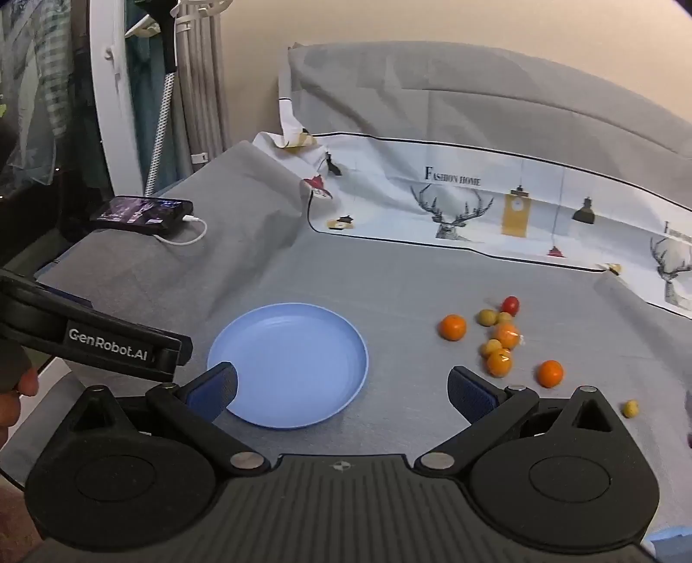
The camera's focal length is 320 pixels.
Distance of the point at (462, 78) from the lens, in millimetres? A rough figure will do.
551 millimetres
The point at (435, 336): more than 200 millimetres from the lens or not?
yep
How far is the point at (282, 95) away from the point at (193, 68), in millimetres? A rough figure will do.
387 millimetres
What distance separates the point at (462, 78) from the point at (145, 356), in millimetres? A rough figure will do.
728 millimetres
